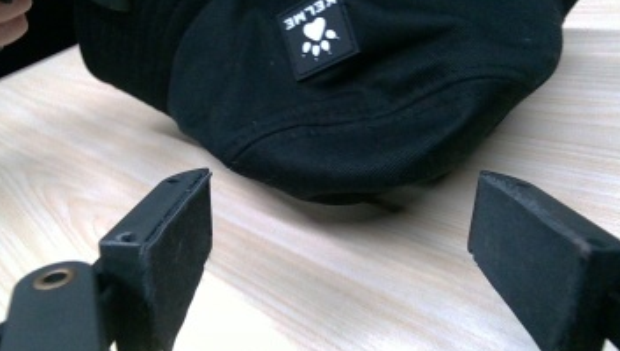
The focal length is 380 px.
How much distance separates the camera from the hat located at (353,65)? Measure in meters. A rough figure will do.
0.15
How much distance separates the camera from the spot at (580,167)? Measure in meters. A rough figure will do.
0.18
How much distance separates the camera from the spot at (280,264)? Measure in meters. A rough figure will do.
0.18
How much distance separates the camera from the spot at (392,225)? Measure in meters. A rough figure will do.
0.18
